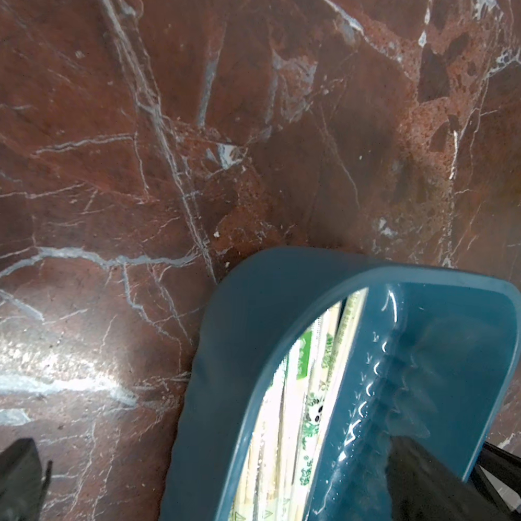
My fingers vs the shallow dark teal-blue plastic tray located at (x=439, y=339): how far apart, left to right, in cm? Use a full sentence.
To be in line with the shallow dark teal-blue plastic tray located at (x=439, y=339), the fingertips should slide 13.5 cm right.
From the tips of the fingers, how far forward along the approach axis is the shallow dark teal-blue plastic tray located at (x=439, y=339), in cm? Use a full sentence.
Measured along the approach axis, the fingertips are short of the shallow dark teal-blue plastic tray located at (x=439, y=339) by 10.2 cm.
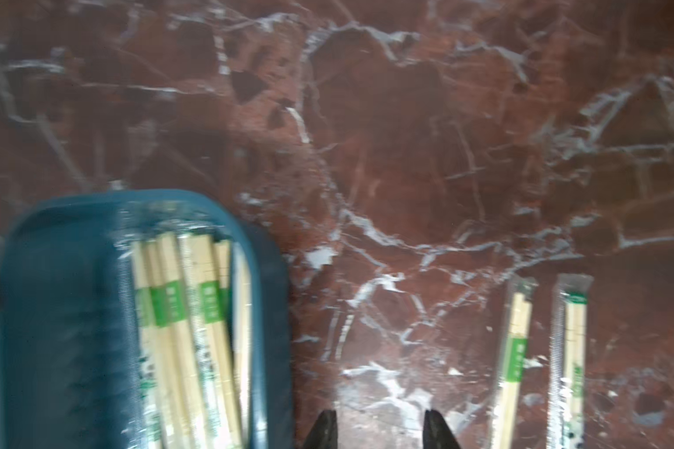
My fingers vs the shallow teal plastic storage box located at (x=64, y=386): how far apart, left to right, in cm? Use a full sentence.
To be in line with the shallow teal plastic storage box located at (x=64, y=386), the fingertips should slide 21.4 cm left.
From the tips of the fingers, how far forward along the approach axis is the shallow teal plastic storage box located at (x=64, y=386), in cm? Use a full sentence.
Measured along the approach axis, the fingertips are short of the shallow teal plastic storage box located at (x=64, y=386) by 7.7 cm.
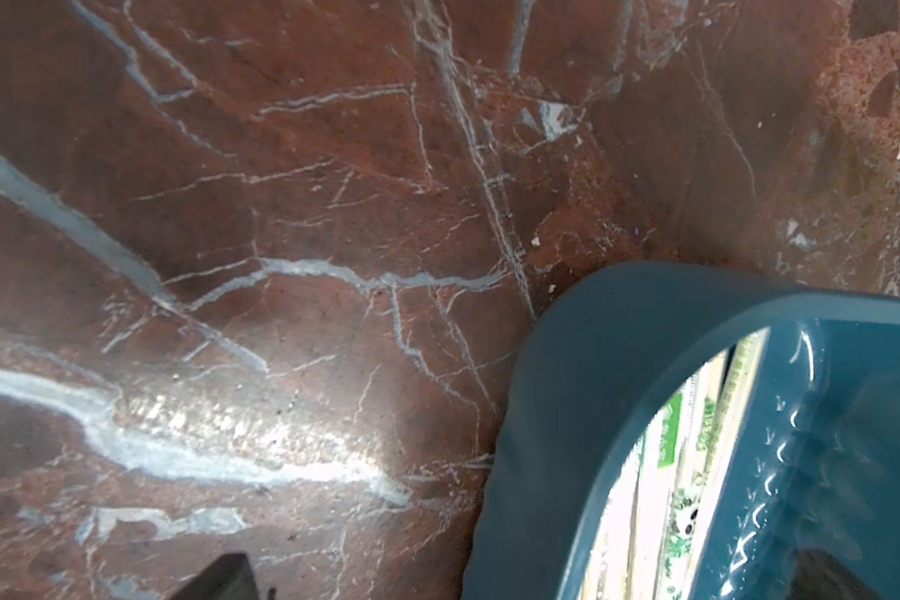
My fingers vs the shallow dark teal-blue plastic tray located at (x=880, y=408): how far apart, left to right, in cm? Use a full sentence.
To be in line with the shallow dark teal-blue plastic tray located at (x=880, y=408), the fingertips should slide 13.7 cm right.
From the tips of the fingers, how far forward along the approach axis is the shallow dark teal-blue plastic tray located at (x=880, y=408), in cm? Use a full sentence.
Measured along the approach axis, the fingertips are short of the shallow dark teal-blue plastic tray located at (x=880, y=408) by 9.9 cm.
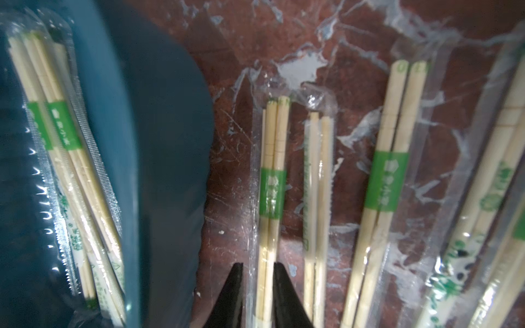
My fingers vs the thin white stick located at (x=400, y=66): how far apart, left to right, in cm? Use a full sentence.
To be in line with the thin white stick located at (x=400, y=66), the fingertips should slide 5.8 cm right.
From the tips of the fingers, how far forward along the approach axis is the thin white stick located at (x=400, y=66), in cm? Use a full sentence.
Measured along the approach axis, the fingertips are short of the thin white stick located at (x=400, y=66) by 2.3 cm.
